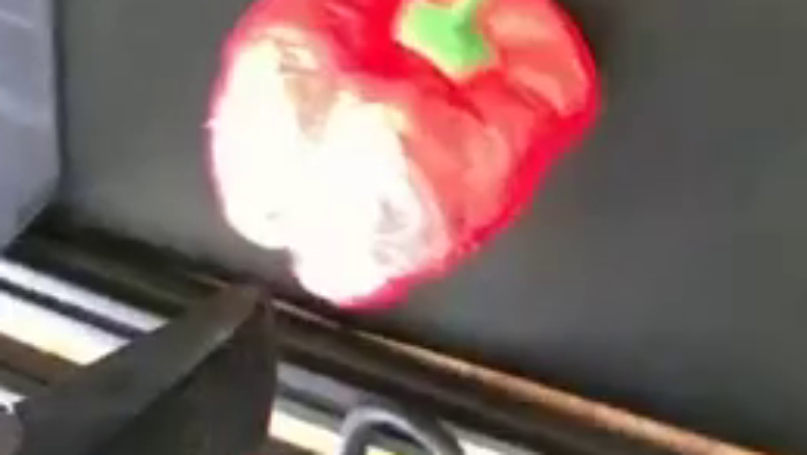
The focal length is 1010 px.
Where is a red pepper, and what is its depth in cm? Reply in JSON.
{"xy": [406, 119], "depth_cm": 18.1}
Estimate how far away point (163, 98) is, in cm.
27.4
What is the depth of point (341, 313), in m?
0.287
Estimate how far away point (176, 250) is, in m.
0.299
